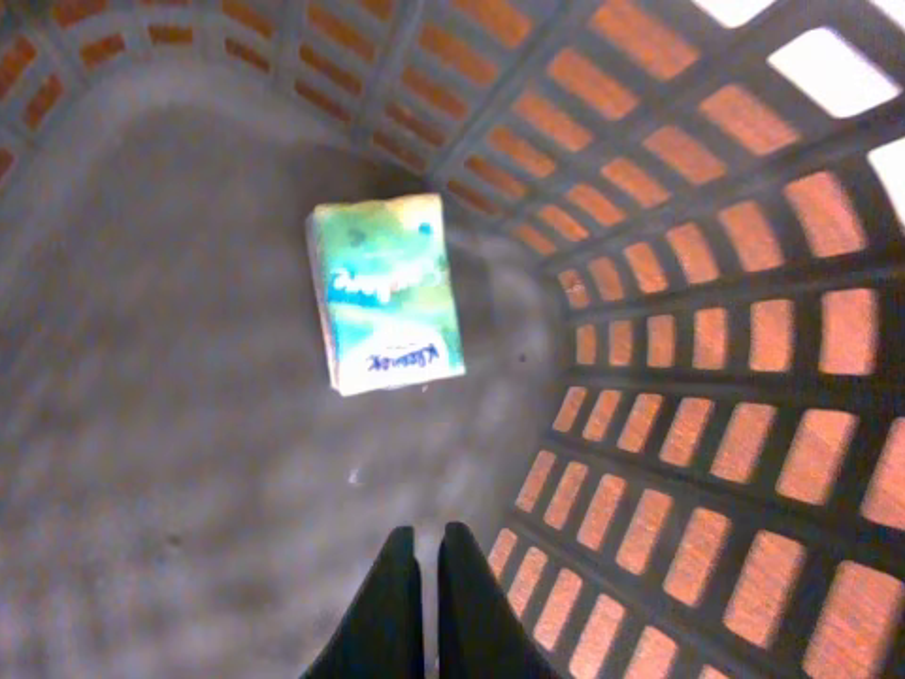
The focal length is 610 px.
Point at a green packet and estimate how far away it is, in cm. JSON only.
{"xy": [378, 244], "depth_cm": 22.9}
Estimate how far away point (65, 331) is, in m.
0.23
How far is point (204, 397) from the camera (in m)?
0.24
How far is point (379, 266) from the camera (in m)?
0.23
